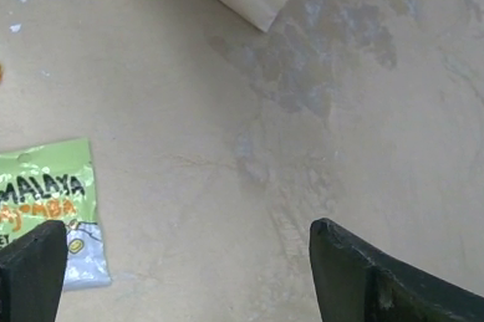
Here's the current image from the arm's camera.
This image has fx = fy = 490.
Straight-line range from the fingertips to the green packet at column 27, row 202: 20.1cm.
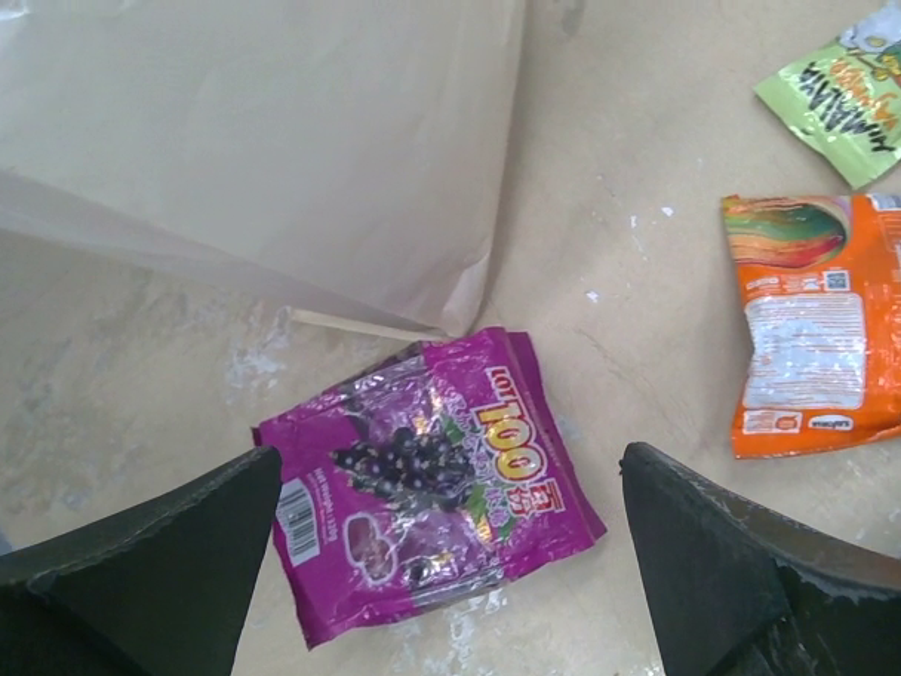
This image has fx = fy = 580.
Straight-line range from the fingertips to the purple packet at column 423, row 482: 17.0cm.
